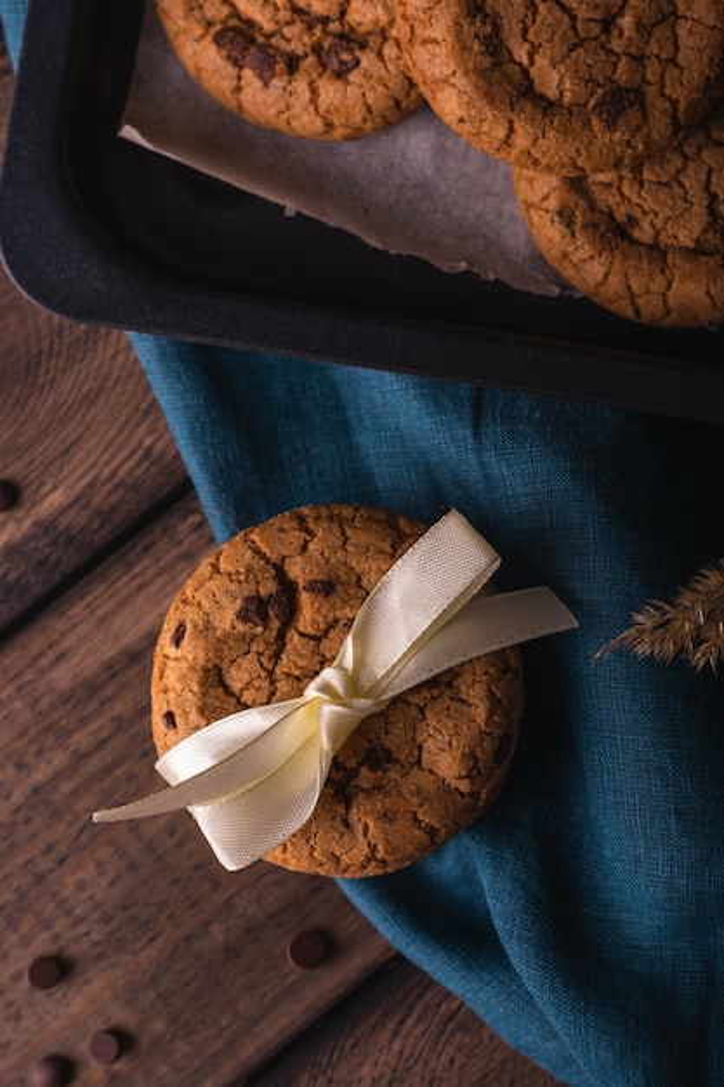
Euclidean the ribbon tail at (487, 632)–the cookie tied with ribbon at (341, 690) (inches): 1.3
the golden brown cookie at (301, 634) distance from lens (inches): 16.1
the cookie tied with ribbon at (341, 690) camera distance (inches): 15.7
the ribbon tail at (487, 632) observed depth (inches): 15.8
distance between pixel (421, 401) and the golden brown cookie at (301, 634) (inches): 2.3
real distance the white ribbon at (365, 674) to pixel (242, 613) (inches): 1.2
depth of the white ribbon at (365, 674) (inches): 15.7
